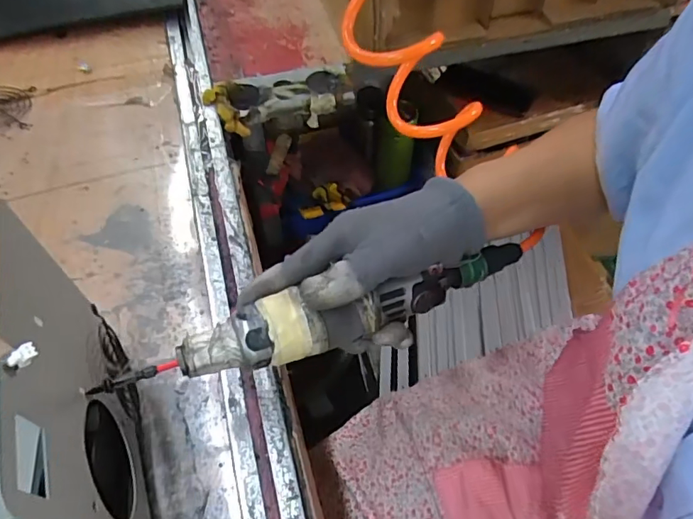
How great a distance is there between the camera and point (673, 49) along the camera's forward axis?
257 mm

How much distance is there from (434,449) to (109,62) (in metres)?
0.529

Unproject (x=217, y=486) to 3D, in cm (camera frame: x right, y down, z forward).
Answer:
(-8.6, 15.2, 33.1)

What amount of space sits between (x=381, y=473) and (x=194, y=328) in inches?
8.46

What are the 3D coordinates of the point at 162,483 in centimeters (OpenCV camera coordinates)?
(-12.3, 15.0, 33.2)

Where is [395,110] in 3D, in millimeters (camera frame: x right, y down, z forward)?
(35, -109, 363)

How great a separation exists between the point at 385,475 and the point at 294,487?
0.147 metres

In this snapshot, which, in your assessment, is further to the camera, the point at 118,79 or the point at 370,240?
the point at 118,79

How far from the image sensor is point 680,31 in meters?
0.251

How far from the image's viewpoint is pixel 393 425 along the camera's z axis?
0.482 meters

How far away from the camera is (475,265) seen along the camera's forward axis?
349 millimetres

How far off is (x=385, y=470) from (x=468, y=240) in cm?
24.1

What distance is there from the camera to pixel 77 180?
470 millimetres

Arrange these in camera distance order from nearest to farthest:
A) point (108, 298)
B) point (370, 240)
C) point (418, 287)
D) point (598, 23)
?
point (370, 240), point (418, 287), point (108, 298), point (598, 23)

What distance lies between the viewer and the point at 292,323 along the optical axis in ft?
0.950

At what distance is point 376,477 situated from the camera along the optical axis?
0.452m

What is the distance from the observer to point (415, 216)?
0.295 metres

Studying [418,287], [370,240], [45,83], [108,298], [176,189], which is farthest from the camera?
[45,83]

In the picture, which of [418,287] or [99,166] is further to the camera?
[99,166]

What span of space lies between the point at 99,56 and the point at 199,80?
12.5 centimetres

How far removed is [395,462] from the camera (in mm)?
454

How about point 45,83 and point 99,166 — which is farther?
point 45,83

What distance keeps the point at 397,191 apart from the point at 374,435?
1.634 feet
